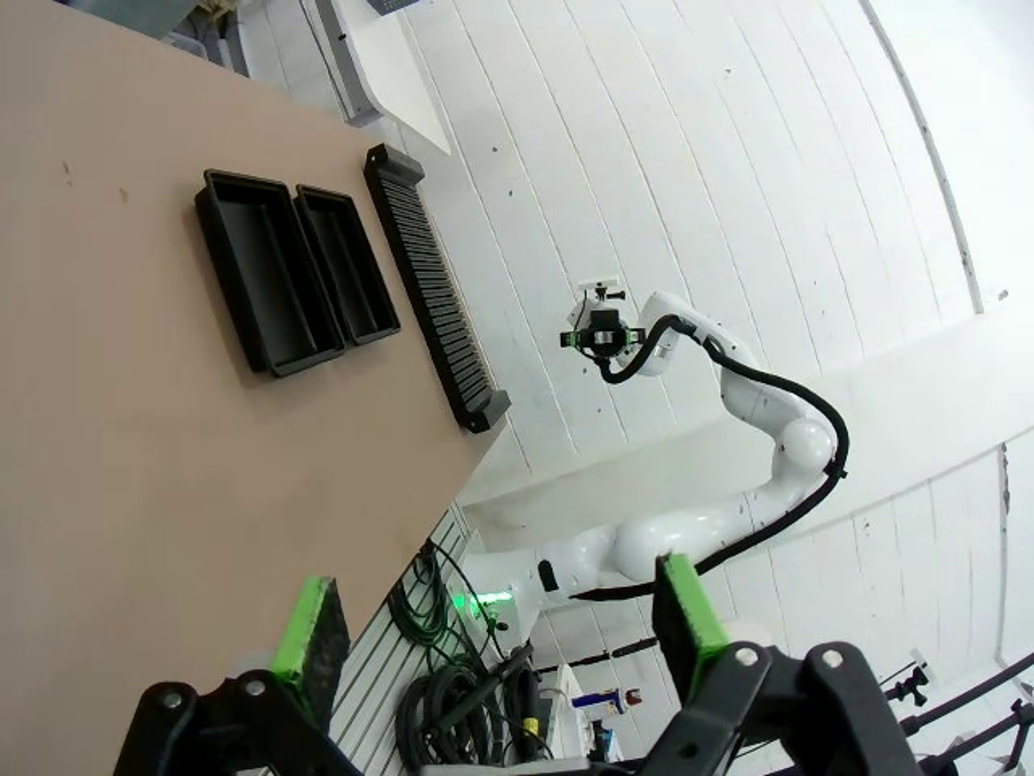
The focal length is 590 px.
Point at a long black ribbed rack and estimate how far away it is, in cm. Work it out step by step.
Position in the image: (479, 404)
Edges: (382, 144), (489, 427)
Apparent span = √((489 − 382)² + (427 − 144)²) = 303 px
Physical span ≈ 47.1 cm
Depth = focal length × physical span / apparent span = 590 × 47.1 / 303 = 91.7 cm
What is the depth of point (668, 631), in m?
0.12
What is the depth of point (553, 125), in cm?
194.3
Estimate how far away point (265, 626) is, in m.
0.37
